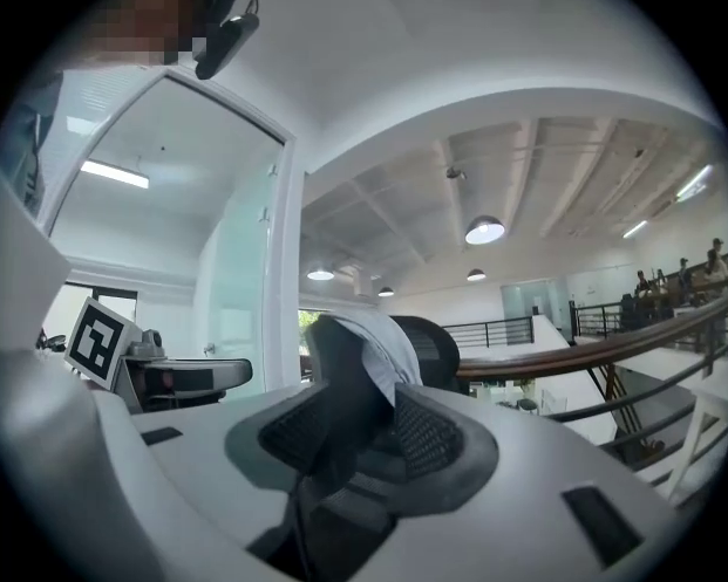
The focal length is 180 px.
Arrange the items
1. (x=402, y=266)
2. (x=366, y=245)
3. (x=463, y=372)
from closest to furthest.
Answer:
(x=463, y=372) → (x=366, y=245) → (x=402, y=266)

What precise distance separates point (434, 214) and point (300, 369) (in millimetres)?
3903

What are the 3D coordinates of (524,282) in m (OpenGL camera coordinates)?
(4.813, 0.273, -4.210)

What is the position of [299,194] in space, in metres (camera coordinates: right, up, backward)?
(-0.372, 0.555, -0.923)

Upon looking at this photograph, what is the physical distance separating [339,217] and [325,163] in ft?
8.308

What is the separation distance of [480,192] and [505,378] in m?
3.970

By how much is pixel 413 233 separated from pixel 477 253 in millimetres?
2404

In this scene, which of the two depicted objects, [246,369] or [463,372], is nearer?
[246,369]

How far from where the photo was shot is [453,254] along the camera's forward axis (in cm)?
528.8

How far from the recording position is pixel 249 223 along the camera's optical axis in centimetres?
89.0

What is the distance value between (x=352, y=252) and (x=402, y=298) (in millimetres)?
2539

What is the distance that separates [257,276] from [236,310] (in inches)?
10.84

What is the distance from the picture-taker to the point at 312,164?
3.324ft

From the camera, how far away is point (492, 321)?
471.7cm

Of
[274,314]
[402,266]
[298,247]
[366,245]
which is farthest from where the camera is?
[402,266]

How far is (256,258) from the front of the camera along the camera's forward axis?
77.2 cm

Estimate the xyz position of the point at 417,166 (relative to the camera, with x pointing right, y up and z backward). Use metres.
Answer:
(0.848, 1.988, -2.431)

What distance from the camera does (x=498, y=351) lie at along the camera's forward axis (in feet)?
15.197

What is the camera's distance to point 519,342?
14.398 feet

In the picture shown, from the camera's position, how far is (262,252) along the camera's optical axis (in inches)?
30.35

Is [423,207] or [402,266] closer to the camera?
[423,207]

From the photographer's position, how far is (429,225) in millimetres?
3922

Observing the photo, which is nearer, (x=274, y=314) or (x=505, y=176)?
(x=274, y=314)
